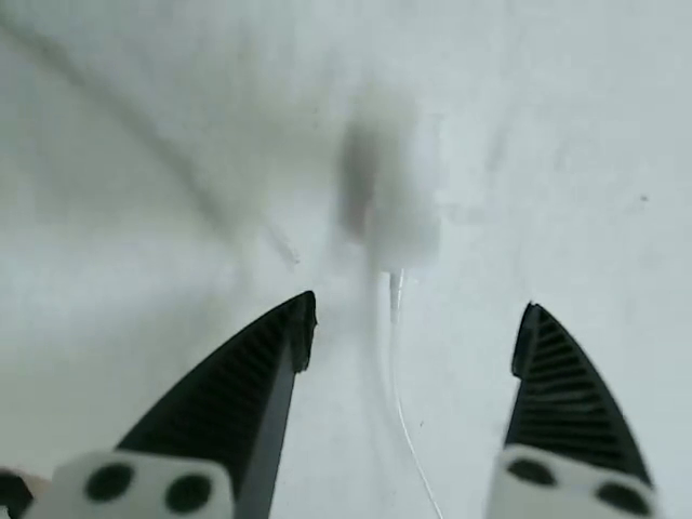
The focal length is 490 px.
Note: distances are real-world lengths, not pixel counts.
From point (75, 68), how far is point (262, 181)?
5.5 centimetres

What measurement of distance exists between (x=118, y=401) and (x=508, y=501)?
131 mm

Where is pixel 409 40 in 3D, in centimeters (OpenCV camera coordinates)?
(1.5, -6.3, 14.0)

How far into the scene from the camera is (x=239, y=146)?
14.0cm

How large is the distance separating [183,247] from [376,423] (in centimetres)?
9.4

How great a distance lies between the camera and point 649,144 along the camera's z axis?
16.7 centimetres

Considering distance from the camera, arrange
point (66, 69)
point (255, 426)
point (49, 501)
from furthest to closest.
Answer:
point (66, 69) > point (255, 426) > point (49, 501)

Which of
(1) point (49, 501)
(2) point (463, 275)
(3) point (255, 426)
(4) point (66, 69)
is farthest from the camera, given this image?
(2) point (463, 275)

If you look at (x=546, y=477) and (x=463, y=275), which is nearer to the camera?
(x=546, y=477)

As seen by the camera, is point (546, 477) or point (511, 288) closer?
point (546, 477)

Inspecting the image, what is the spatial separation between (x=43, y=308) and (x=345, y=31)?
11.8 cm

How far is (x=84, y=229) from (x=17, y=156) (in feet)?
0.08

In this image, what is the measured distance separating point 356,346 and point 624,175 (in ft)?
0.36

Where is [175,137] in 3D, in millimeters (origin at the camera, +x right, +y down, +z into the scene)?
(-50, -34, 136)

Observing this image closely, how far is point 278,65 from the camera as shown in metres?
0.14

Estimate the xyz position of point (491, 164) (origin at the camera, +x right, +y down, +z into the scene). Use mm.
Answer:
(43, -31, 157)

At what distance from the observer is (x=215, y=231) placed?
0.15m

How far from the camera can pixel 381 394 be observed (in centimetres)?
17.6

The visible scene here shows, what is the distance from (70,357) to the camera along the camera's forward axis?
5.87 inches

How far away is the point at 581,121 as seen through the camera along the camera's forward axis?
0.523 feet

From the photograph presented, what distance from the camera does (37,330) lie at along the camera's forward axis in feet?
0.47

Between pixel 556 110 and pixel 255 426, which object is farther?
pixel 556 110

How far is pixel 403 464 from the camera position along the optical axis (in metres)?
0.19
